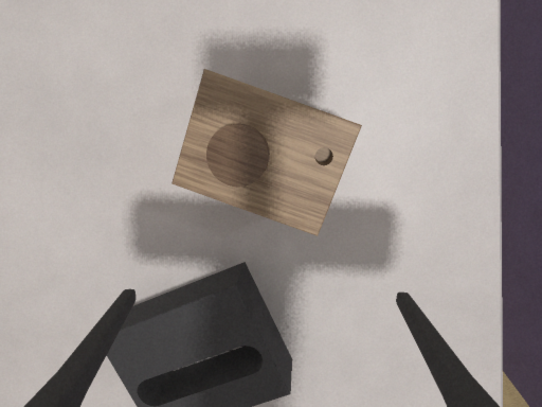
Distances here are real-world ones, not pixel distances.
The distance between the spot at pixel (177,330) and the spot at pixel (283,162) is 12.7 centimetres.
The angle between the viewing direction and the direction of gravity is 15 deg.
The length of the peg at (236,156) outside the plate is 0.7 centimetres.
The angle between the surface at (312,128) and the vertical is 90 deg.
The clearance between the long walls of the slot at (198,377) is 1.9 centimetres.
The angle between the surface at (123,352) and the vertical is 90 deg.
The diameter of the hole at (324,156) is 0.7 centimetres.
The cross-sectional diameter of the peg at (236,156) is 2.5 centimetres.
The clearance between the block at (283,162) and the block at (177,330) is 5.4 centimetres.
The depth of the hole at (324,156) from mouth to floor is 1.0 centimetres.
